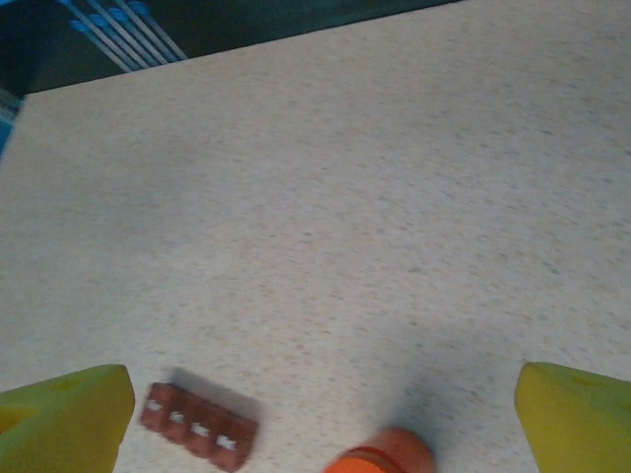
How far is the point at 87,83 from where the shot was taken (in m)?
0.621

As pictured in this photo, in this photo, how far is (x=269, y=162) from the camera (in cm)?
42.2

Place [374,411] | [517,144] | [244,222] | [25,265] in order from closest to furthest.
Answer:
[374,411] → [517,144] → [244,222] → [25,265]

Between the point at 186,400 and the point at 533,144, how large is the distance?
1.234 ft

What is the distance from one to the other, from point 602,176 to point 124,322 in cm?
47.8

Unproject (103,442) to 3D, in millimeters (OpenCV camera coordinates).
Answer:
(-46, 44, 82)

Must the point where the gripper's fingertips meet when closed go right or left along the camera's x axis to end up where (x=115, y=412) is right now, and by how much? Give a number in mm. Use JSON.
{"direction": "left", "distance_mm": 47}

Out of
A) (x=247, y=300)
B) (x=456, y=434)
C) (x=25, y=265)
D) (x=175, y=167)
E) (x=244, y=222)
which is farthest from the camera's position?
(x=25, y=265)

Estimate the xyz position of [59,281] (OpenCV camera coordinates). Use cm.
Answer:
(-33.4, 5.3, 49.6)

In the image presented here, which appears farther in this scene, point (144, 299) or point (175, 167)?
point (175, 167)

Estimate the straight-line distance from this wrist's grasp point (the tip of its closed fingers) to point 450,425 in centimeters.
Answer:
23.1

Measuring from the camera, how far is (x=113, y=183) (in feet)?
1.685

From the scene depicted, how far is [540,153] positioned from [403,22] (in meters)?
0.209

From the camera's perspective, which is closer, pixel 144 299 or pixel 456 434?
pixel 456 434

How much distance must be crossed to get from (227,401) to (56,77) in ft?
1.983

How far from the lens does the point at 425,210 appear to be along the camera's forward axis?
0.337 meters

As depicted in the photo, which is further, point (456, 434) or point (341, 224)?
point (341, 224)

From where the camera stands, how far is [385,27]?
417 millimetres

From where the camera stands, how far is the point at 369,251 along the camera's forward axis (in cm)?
34.5

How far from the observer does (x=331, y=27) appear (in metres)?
0.446

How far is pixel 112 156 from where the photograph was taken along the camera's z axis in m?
0.534

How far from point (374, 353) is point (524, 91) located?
26.2 centimetres

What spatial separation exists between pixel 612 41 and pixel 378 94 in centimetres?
19.9

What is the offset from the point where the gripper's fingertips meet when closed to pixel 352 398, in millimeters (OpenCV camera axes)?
(27, 93, 218)

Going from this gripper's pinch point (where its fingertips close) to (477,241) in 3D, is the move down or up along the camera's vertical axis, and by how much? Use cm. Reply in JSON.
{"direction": "up", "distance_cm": 3.3}

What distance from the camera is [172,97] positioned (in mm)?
523

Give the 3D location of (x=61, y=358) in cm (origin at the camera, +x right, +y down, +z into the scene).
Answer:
(-30.2, 13.9, 45.2)
